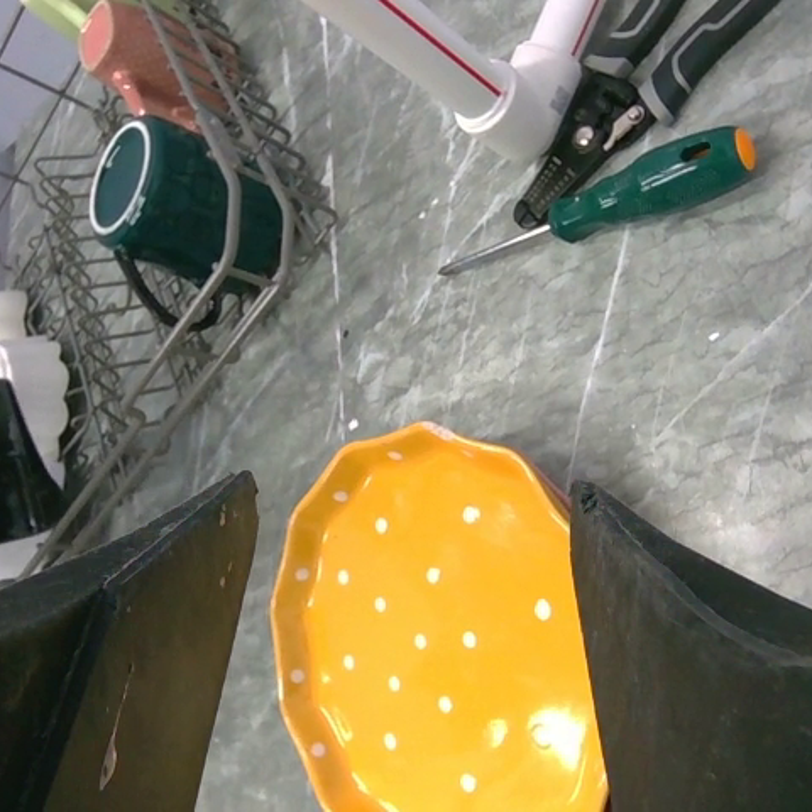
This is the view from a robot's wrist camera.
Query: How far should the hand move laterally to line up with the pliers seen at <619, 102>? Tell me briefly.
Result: 8.7 cm to the right, approximately.
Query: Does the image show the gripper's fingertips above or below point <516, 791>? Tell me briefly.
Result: In the image, the gripper's fingertips are above point <516, 791>.
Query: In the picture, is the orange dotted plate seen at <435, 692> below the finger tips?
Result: Yes.
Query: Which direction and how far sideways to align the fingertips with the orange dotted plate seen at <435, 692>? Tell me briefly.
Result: Estimate: 0.5 cm to the right.
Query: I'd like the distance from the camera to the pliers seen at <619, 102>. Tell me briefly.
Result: I'd say 32.5 cm.
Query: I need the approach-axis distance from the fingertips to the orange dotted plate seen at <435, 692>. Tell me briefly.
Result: Something like 2.8 cm.
